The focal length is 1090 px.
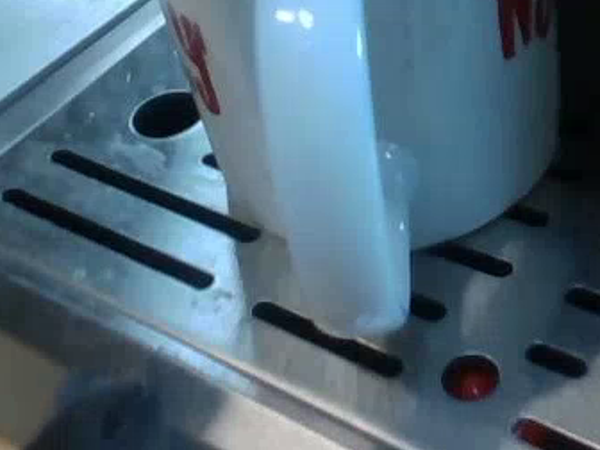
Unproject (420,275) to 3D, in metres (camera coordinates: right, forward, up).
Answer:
(0.025, 0.223, -0.010)

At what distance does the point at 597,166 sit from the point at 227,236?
0.273 feet

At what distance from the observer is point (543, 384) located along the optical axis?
0.20 m

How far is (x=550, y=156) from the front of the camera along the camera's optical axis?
239 mm

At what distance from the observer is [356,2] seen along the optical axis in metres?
0.15

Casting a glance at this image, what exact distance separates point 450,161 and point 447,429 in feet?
0.17

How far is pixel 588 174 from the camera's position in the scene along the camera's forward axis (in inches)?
9.26

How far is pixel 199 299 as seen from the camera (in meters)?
0.23

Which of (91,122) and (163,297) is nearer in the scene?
(163,297)

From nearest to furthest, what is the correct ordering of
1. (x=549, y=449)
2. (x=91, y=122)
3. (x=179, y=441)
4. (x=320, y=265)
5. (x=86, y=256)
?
1. (x=320, y=265)
2. (x=549, y=449)
3. (x=179, y=441)
4. (x=86, y=256)
5. (x=91, y=122)

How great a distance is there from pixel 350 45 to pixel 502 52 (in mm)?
61

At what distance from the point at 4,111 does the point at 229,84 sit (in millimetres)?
120

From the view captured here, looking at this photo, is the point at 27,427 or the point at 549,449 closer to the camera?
the point at 549,449

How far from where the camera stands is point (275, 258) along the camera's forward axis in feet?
0.77

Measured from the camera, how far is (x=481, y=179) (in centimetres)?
22.1

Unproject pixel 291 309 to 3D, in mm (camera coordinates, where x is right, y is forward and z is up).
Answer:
(-2, 223, -17)

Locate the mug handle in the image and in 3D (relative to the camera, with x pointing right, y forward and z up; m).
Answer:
[329, 147], at (0.004, 0.154, 0.011)

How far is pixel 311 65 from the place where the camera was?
15.1 centimetres
